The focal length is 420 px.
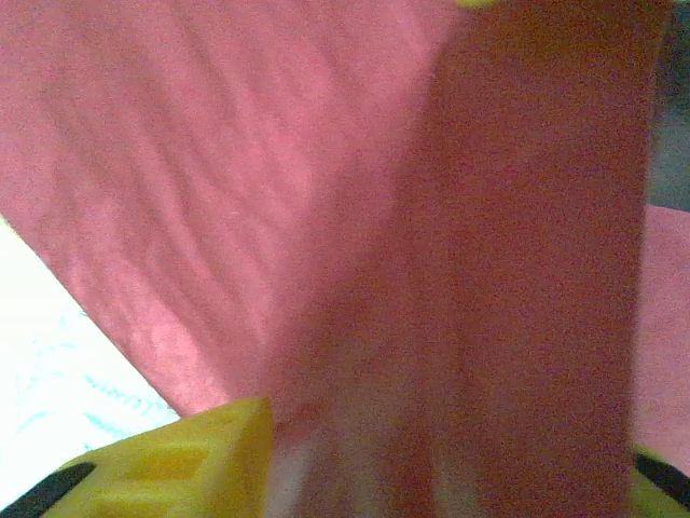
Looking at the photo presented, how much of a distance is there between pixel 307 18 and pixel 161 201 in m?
0.097

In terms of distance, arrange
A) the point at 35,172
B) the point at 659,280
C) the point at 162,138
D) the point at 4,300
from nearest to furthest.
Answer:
the point at 659,280 < the point at 162,138 < the point at 35,172 < the point at 4,300

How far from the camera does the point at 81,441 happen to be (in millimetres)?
219

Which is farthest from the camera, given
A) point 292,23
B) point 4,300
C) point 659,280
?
point 4,300

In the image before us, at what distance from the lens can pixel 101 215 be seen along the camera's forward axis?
0.196 metres

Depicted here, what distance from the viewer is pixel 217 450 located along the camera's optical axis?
0.068 metres

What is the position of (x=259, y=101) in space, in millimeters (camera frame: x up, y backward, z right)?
(61, -163, -35)

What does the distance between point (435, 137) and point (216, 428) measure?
0.114m

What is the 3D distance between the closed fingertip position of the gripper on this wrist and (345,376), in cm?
6.8

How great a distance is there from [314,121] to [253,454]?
0.118 m

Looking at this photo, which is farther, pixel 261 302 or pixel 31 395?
pixel 31 395

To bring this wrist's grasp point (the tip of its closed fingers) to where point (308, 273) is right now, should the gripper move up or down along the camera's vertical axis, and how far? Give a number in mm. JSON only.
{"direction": "up", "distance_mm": 29}

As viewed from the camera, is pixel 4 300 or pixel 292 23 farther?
pixel 4 300

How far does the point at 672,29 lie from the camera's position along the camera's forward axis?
0.119 m

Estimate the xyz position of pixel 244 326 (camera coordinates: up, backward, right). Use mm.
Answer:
(-28, -177, -44)

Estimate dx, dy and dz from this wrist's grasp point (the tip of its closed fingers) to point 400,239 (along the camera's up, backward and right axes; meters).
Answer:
(0.042, -0.057, 0.017)

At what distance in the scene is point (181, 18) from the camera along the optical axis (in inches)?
6.63

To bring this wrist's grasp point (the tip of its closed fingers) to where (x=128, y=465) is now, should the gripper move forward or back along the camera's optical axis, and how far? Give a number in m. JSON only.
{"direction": "back", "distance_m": 0.028}

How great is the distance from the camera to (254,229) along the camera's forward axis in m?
0.170

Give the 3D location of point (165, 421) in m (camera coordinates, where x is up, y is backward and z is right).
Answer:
(-0.077, -0.200, -0.088)

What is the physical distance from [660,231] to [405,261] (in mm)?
80

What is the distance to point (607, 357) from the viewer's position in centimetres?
13.6

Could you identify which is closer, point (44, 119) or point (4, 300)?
point (44, 119)

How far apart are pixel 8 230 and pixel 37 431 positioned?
110mm

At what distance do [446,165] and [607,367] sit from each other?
8.5cm

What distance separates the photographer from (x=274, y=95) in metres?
0.160

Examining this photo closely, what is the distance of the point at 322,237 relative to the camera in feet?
0.531
